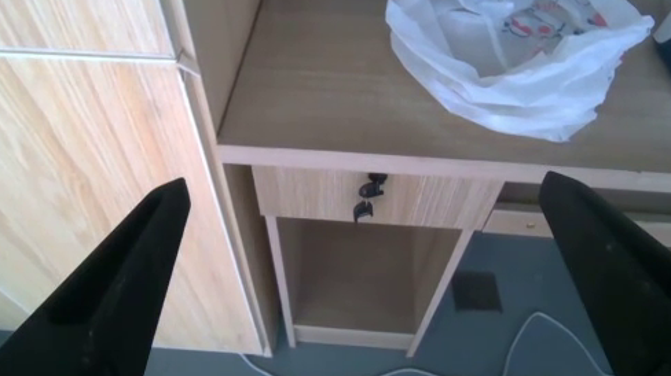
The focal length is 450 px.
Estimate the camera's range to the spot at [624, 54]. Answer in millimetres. about 614 mm
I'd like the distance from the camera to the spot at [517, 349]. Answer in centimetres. about 109.5 cm
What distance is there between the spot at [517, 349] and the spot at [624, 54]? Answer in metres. about 0.750 m
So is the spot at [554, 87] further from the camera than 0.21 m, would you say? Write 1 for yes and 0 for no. 1
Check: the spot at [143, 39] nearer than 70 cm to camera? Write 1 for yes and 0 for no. 1
